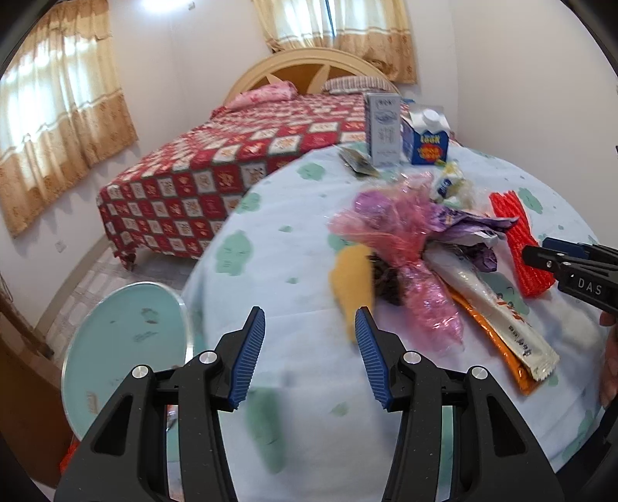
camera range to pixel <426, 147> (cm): 35.4
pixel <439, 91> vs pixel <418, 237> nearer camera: pixel <418, 237>
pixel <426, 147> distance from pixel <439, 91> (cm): 235.1
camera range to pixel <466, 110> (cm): 163.9
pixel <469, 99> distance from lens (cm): 150.3
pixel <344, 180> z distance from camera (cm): 34.6
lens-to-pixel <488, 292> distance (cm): 13.9
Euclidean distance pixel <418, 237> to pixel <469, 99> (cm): 244.8
